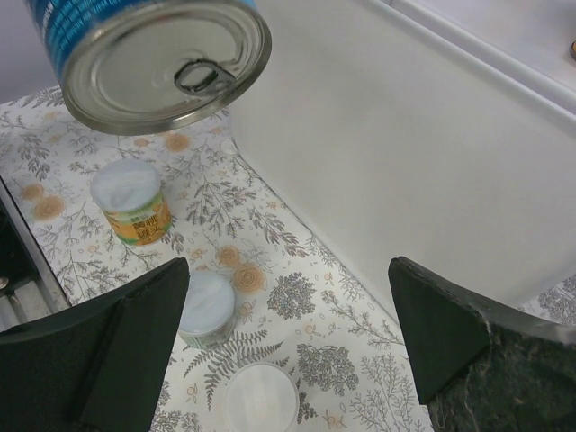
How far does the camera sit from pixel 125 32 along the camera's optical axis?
10.9 cm

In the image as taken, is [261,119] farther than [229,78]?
Yes

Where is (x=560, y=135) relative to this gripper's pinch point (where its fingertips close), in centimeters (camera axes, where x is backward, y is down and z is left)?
(-3.6, -6.4, -14.4)

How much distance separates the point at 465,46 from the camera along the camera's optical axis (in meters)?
0.207

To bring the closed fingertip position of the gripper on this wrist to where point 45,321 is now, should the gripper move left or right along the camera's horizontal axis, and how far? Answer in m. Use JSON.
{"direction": "left", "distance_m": 0.058}

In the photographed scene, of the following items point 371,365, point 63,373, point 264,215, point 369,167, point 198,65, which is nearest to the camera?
point 63,373

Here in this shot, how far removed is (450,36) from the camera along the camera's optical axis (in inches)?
8.34

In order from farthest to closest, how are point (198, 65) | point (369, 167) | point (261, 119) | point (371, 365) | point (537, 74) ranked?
point (261, 119) > point (371, 365) > point (369, 167) > point (537, 74) > point (198, 65)

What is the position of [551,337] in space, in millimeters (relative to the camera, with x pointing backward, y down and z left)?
(-63, 21, -47)

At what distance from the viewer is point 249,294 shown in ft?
1.410

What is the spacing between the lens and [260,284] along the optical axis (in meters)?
0.438

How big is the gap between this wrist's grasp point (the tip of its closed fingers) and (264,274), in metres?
0.302

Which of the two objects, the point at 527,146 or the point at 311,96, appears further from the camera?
the point at 311,96

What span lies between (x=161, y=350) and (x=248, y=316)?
304 millimetres

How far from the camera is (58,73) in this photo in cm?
11.8

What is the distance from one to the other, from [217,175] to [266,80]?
0.188m

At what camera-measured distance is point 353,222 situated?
0.392 meters

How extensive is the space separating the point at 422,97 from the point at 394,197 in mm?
98

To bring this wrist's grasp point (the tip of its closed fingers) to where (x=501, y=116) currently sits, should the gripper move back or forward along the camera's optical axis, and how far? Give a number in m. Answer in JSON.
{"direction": "forward", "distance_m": 0.056}

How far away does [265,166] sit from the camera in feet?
1.621

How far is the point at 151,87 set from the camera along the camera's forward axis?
0.134 metres

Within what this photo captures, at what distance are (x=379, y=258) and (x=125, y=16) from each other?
33.2 cm

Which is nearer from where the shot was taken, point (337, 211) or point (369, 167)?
point (369, 167)

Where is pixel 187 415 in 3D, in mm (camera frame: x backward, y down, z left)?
(-352, 197, 105)

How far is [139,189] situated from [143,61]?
303 mm

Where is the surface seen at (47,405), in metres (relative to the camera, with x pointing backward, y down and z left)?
(-0.065, 0.035, 0.046)

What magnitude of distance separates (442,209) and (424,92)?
0.303ft
